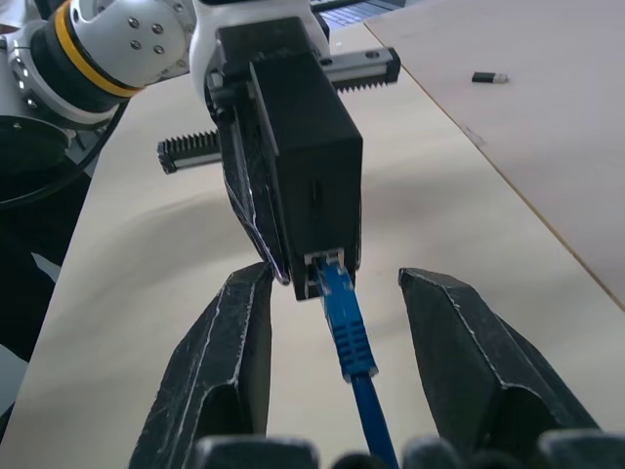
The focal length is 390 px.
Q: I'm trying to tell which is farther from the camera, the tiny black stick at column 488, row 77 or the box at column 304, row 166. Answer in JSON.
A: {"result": "tiny black stick"}
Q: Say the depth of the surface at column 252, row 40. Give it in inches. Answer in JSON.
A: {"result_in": 5}
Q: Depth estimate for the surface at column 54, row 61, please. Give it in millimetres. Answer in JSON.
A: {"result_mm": 211}
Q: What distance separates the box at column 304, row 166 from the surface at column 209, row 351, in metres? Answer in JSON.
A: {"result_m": 0.05}
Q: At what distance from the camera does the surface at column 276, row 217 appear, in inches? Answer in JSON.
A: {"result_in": 4}
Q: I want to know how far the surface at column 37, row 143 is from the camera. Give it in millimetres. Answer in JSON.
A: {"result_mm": 249}
